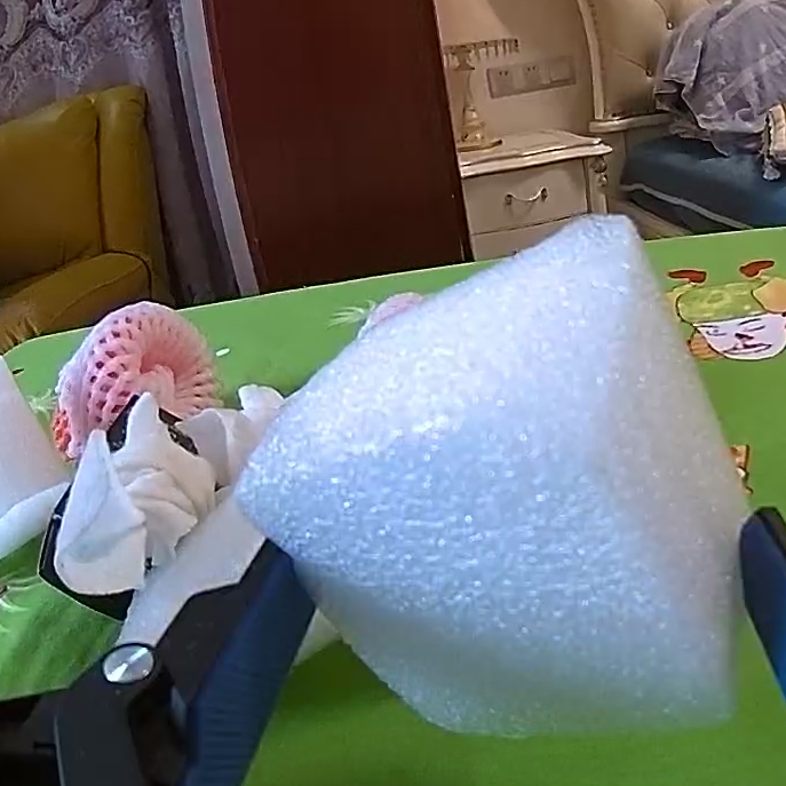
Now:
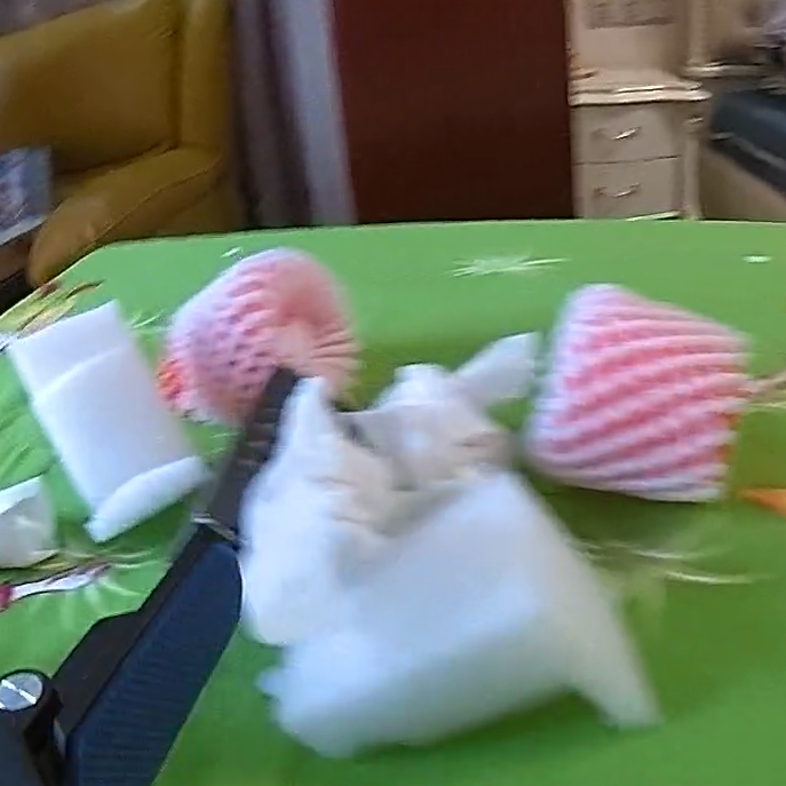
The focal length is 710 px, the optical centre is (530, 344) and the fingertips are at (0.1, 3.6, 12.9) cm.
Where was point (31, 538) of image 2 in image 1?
out of view
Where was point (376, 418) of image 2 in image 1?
[200, 423]
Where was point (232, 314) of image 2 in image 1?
[98, 359]
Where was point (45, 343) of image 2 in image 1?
out of view
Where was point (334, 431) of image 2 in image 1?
[156, 433]
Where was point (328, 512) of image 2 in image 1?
[144, 491]
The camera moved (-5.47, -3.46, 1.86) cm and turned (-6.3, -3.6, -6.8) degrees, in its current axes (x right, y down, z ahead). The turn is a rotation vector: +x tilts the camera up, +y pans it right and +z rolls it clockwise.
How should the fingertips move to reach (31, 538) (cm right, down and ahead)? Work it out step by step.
Same point in image 1: out of view, so can't triangulate
Estimated depth ~ 22.6 cm
Right of the camera ~ -20.2 cm
Down from the camera ~ 7.8 cm
From the fingertips = (right, down, depth) - fingertips = (-20.2, 7.8, 22.6) - (0.1, 3.6, 12.9) = (-20.3, 4.2, 9.7) cm
Between the fingers? no
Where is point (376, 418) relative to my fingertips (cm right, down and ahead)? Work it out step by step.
Same point in image 1: (200, 423)
Lens distortion: too large to triangulate
Estimated depth ~ 22.7 cm
Right of the camera = (x - centre x) * depth / focal length = (376 - 530) * 22.7 / 710 = -4.9 cm
Down from the camera = (y - centre y) * depth / focal length = (418 - 344) * 22.7 / 710 = 2.4 cm
From the fingertips = (right, down, depth) - fingertips = (-4.9, 2.4, 22.7) - (0.1, 3.6, 12.9) = (-5.0, -1.2, 9.8) cm
Between the fingers? no
